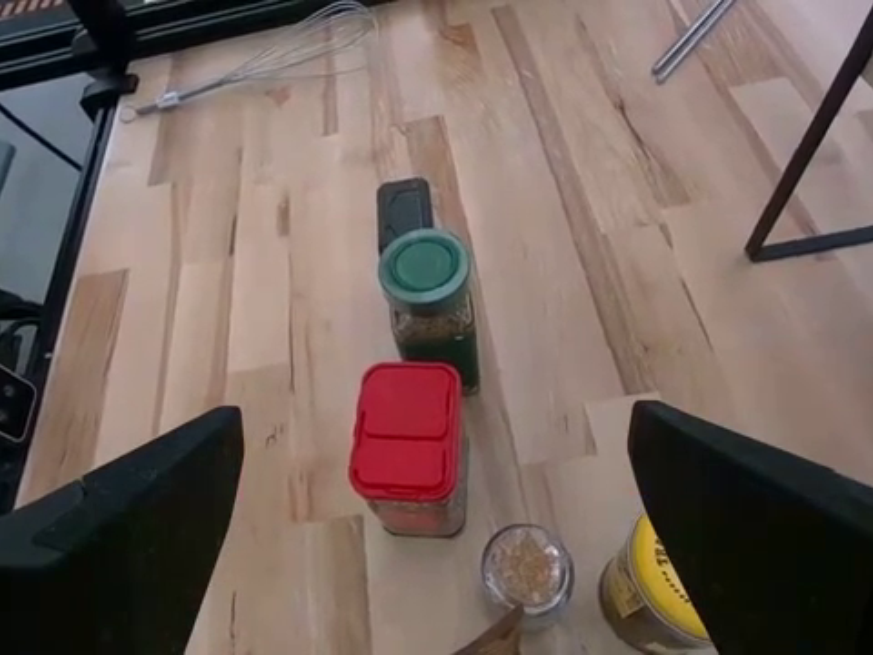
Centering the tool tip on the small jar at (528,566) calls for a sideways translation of 2 inches right.
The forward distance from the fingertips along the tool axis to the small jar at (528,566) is 4 inches.
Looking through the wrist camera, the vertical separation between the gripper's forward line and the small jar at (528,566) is 5 inches down.
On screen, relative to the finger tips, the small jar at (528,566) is lower.
